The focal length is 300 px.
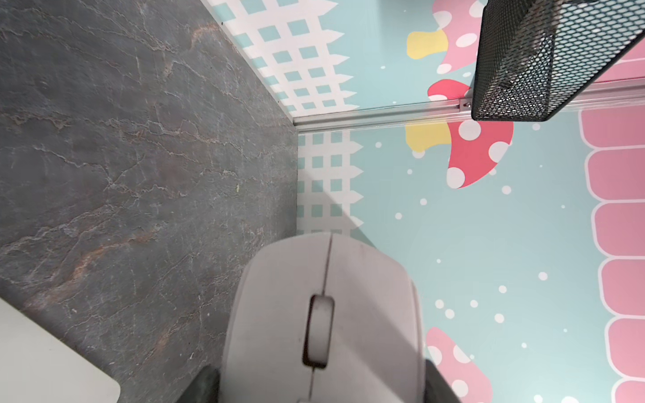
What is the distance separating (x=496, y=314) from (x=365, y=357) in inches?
27.30

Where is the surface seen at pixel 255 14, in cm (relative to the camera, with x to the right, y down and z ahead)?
(-10.3, -26.7, 46.4)

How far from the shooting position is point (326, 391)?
0.071 meters

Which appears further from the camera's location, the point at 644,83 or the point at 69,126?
the point at 644,83

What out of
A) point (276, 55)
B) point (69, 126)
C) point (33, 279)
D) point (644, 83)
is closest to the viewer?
point (33, 279)

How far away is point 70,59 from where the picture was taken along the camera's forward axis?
217 millimetres

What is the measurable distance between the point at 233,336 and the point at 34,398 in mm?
197

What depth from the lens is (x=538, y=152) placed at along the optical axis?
2.228ft

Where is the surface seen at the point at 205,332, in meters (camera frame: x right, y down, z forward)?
(-0.144, 0.151, 0.358)

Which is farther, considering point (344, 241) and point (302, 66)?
point (302, 66)

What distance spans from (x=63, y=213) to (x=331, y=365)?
0.230 meters

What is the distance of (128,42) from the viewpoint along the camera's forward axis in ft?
0.878

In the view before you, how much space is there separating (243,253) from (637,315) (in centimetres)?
74.4

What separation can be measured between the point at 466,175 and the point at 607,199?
0.265 meters

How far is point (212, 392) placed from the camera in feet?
0.266

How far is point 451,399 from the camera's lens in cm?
7.5

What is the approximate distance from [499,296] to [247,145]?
0.589 metres

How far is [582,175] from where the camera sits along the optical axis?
65.1cm

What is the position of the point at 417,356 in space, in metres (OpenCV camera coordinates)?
(0.024, 0.038, 0.077)

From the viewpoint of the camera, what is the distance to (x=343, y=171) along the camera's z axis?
775mm

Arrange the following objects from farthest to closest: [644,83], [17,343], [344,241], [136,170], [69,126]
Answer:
1. [644,83]
2. [136,170]
3. [69,126]
4. [17,343]
5. [344,241]

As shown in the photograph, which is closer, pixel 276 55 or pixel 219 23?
pixel 219 23

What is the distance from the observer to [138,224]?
26.8 cm
